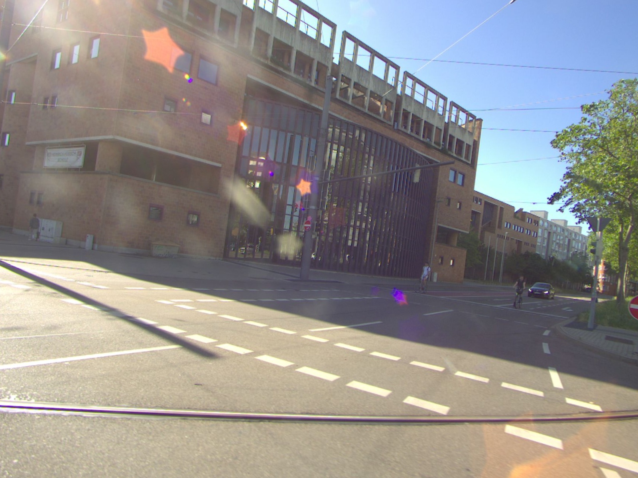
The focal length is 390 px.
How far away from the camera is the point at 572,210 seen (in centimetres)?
3535

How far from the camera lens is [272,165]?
29.4 metres

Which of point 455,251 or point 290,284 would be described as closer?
point 290,284

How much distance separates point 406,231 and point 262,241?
14.5m

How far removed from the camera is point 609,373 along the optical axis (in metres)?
6.97

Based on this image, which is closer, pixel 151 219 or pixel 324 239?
pixel 151 219

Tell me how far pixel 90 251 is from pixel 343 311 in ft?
60.4

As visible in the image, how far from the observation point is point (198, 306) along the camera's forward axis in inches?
375

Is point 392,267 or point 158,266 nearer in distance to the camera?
point 158,266

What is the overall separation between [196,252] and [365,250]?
13340 millimetres

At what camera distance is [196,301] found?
1035 centimetres

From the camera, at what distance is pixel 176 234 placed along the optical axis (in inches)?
1023

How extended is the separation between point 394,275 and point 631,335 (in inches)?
885

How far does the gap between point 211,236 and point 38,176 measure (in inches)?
511

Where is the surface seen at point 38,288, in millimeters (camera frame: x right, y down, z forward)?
(-6579, 1124, 9506)

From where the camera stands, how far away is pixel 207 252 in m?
27.3

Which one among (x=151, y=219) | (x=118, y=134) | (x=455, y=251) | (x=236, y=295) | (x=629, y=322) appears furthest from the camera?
(x=455, y=251)

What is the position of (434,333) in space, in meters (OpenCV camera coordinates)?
(2.84, 2.25, 9.53)

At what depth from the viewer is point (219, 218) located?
2777 cm

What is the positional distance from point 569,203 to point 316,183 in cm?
2253

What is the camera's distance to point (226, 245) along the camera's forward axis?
29012mm

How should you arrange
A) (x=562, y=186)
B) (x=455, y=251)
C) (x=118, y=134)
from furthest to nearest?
(x=455, y=251)
(x=562, y=186)
(x=118, y=134)

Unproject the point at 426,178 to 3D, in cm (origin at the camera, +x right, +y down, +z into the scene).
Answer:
(1085, -589, 3958)
